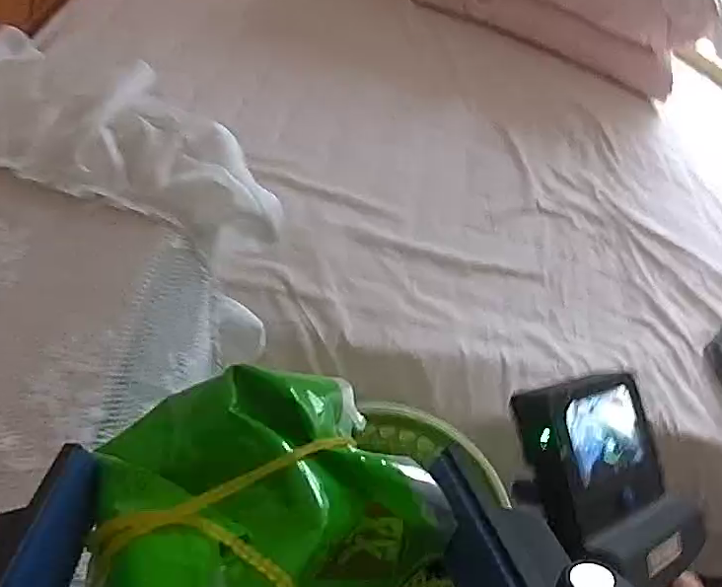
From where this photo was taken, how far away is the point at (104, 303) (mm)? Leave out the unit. 240
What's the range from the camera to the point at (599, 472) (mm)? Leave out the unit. 284
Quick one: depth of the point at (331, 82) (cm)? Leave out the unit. 89.7
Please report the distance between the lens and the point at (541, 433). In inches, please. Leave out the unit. 11.4
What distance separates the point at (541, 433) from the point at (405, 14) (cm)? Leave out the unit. 100.8
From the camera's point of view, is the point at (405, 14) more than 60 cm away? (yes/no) Yes.
